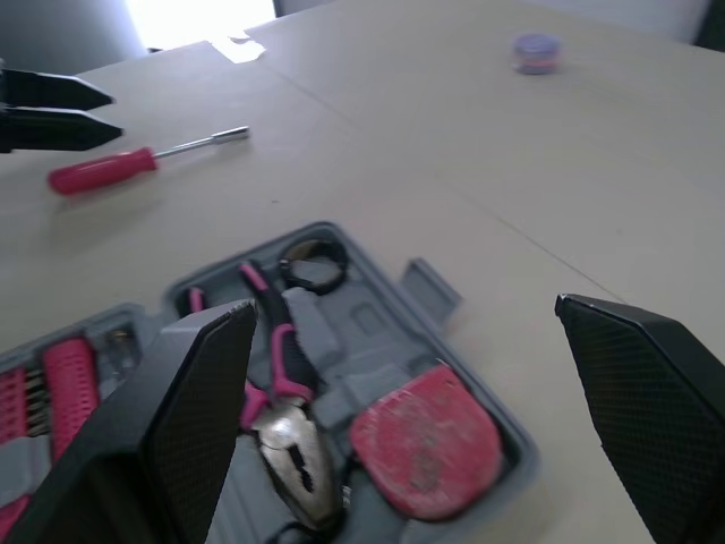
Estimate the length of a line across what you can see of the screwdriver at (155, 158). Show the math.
Physical size: about 17.4 cm
Endpoints: (50, 186), (248, 134)
Size in the image = sqrt((248 - 50)^2 + (186 - 134)^2) = 205 px
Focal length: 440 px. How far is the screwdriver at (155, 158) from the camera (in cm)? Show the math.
Distance = focal length * physical size / size in the image = 440 * 17.4 / 205 = 37.3 cm
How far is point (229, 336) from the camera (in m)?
0.08
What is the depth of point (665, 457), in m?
0.07
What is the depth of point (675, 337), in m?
0.07
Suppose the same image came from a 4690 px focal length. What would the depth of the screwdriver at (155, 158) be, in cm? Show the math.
Distance = focal length * physical size / size in the image = 4690 * 17.4 / 205 = 398.1 cm
